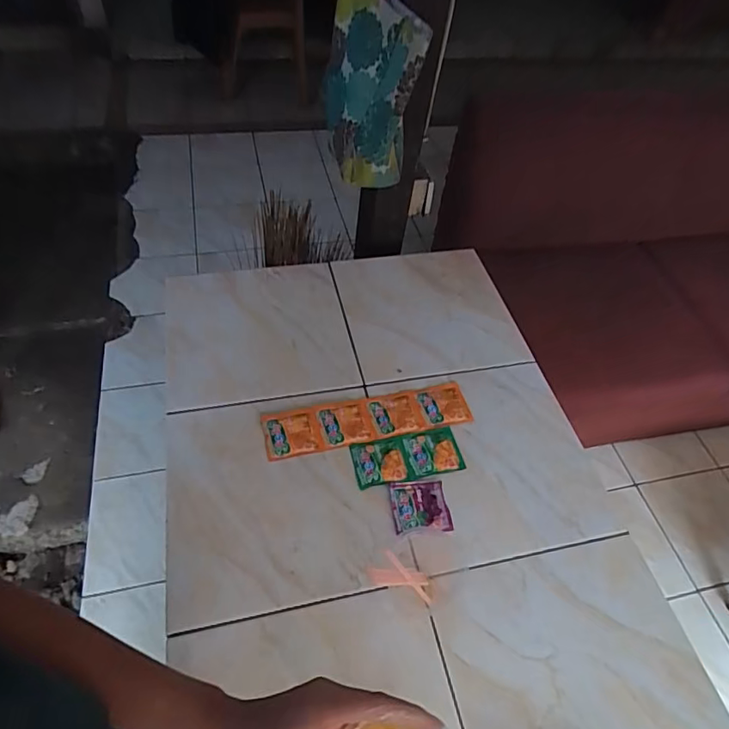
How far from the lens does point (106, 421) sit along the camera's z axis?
1.456 metres

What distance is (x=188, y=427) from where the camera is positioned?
73.3 cm

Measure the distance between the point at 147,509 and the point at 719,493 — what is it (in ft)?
5.187

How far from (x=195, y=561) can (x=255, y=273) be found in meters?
0.501

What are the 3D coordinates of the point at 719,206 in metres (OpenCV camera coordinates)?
(1.073, -0.477, 1.562)

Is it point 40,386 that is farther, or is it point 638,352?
point 40,386

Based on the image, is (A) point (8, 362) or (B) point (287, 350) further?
(A) point (8, 362)

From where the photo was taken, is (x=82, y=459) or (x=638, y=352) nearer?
(x=638, y=352)

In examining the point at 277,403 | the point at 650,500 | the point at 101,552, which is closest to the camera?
the point at 277,403

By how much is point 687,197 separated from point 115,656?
1832mm

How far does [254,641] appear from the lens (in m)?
0.586

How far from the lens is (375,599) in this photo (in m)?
0.614

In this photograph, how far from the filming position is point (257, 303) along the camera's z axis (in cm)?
87.7

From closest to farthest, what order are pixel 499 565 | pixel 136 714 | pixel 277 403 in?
pixel 136 714 → pixel 499 565 → pixel 277 403

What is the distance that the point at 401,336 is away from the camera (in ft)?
2.855

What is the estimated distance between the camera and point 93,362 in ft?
5.190

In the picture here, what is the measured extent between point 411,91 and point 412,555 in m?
0.629

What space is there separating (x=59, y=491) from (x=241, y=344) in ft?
3.104

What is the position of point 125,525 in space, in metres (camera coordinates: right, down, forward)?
(-0.592, 0.400, 1.281)

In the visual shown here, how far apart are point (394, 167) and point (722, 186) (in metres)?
1.267

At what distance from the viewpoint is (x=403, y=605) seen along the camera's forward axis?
1.994ft

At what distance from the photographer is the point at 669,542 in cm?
138.3

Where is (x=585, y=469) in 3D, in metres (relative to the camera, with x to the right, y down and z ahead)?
(0.313, 0.150, 0.733)
